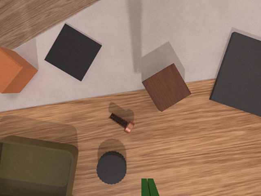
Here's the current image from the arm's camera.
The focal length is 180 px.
**Question:** If I'm looking through this camera, how far away is the bolt at x=122, y=123, in inches? Roughly is fine. Format: JSON
**Answer:** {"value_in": 9}

**Question:** Find the distance between the block at x=166, y=88 and the camera. Report lengths in inches. Roughly is fine. Format: JSON
**Answer:** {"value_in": 8}

**Question:** camera to the cap at x=112, y=167 distance pls
Report lengths in inches. Roughly is fine. Format: JSON
**Answer:** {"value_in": 8}

**Question:** How far is the cap at x=112, y=167 to the spot at pixel x=112, y=121, in inches? Roughly is fine. Format: JSON
**Answer:** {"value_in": 2}

**Question:** I need the actual distance from the tray at x=36, y=167 to the bolt at x=122, y=123, not the on-screen one. Report lengths in inches. Roughly is fine. Format: JSON
**Answer:** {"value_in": 5}

**Question:** the depth at the spot at pixel x=141, y=124, in inches? Roughly is fine. Format: JSON
**Answer:** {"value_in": 9}

